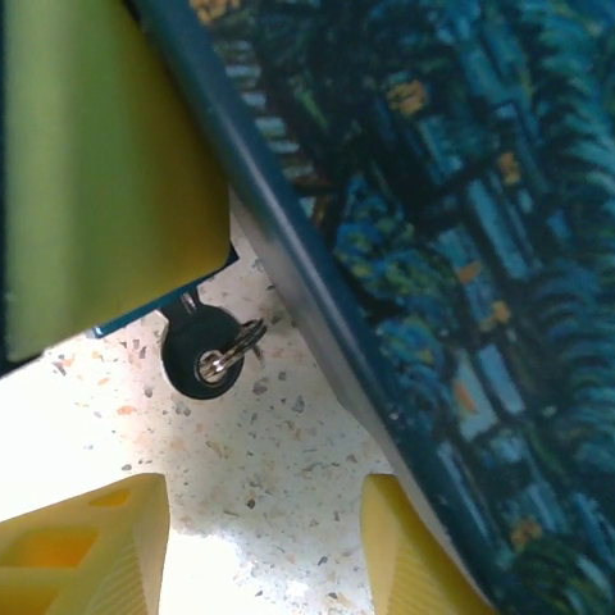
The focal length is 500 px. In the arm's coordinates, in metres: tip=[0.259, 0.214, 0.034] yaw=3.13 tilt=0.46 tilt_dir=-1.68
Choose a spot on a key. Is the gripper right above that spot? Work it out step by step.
Key: pixel (208, 360)
Where the gripper would land: (258, 460)
Gap right in the image ~ -0.011 m
Gap up in the image ~ 0.024 m
Image right, in the arm's axes = (cos(yaw), sin(yaw)) = (cos(3.13), sin(3.13)) = (-1.000, 0.012)
Image up, in the arm's axes = (-sin(yaw), cos(yaw)) = (-0.012, -1.000)
Move = gap right * image right + gap up * image up = -0.011 * (-1.000, 0.012) + 0.024 * (-0.012, -1.000) = (0.011, -0.024) m
Target = tip + move = (0.259, 0.214) + (0.011, -0.024) = (0.270, 0.190) m
Distance to move = sqrt(0.011**2 + (-0.024)**2) = 0.026 m
Lined up (within 0.02 m)? 0.026 >= 0.02, so no
